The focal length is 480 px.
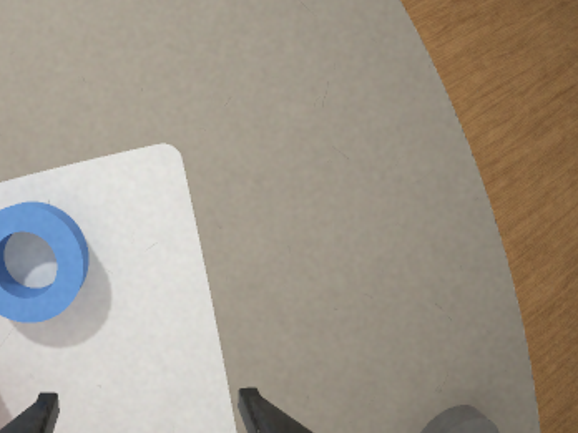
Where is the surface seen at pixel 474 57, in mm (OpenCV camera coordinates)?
(410, -333, 959)

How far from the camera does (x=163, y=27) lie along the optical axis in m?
0.22

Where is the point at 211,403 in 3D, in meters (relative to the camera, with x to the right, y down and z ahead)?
(-0.039, 0.101, 0.246)

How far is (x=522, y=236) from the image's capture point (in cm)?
104.1

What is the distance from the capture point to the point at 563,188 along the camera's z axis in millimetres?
1065

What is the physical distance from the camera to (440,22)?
0.93m

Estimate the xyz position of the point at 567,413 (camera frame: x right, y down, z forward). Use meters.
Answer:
(0.844, 0.528, 1.183)

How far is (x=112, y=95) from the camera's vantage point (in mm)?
215

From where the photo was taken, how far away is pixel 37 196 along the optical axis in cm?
21.0

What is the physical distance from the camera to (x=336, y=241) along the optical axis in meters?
0.25

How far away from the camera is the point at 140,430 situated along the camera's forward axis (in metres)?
0.24

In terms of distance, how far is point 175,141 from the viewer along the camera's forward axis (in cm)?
22.6
